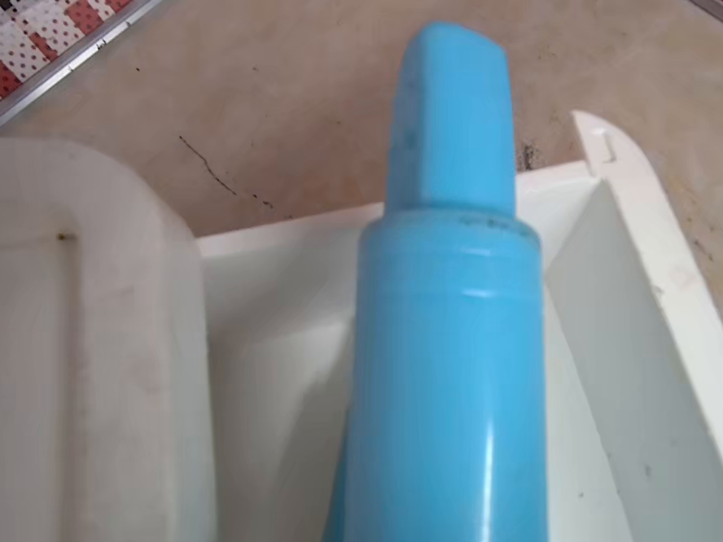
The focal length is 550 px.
- depth difference (point x=710, y=162 farther than point x=394, y=503): 31 cm
